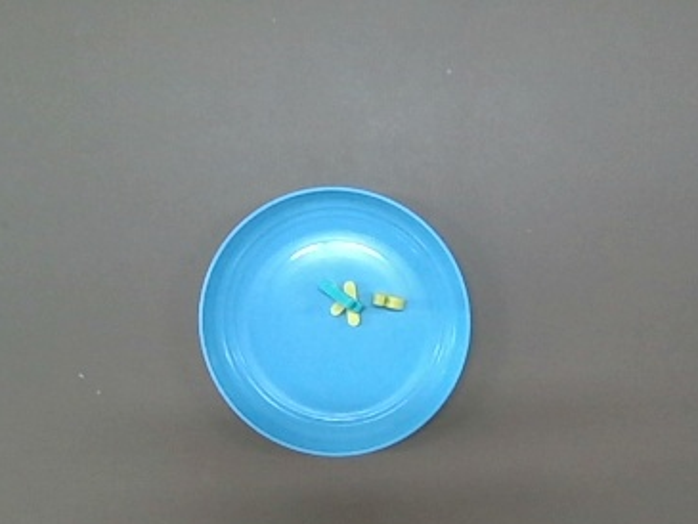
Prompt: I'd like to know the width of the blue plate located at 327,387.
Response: 19.7 cm

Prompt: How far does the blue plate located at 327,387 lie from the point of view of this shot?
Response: 56.2 cm

